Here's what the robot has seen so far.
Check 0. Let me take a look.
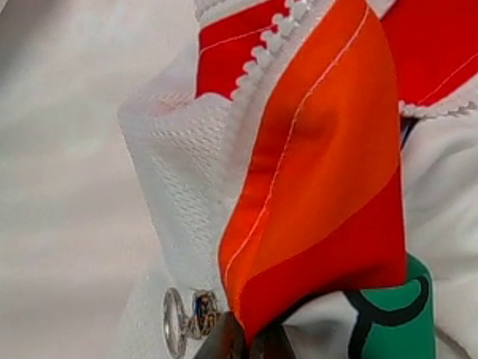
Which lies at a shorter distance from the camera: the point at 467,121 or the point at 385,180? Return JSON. {"value": "point at 385,180"}
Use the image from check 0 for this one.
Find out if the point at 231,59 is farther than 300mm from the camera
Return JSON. {"value": false}
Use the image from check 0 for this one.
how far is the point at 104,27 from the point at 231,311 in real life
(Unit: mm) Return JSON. {"value_mm": 160}
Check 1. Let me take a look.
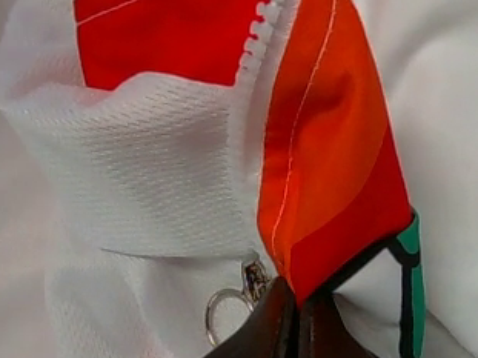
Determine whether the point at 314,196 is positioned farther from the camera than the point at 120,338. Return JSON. {"value": false}
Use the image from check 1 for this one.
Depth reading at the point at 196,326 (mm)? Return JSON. {"value_mm": 197}
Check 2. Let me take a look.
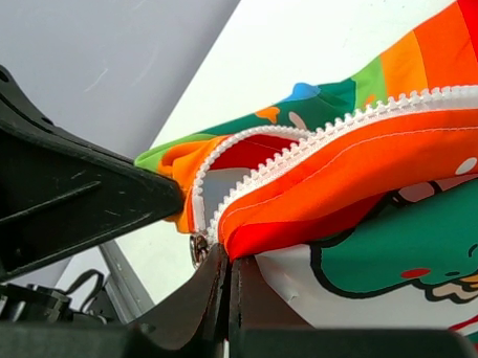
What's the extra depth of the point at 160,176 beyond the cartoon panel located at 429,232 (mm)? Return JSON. {"value_mm": 43}
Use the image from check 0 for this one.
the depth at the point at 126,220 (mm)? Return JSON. {"value_mm": 237}
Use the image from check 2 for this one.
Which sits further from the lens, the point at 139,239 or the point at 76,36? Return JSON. {"value": "point at 76,36"}
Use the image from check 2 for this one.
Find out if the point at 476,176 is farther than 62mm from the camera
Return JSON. {"value": true}
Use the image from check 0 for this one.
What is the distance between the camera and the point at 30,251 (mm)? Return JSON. {"value_mm": 251}
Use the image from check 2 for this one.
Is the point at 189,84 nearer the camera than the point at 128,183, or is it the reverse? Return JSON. {"value": "point at 128,183"}
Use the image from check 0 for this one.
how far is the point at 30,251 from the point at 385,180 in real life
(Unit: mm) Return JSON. {"value_mm": 168}
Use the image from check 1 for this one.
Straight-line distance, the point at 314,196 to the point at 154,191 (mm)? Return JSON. {"value_mm": 43}
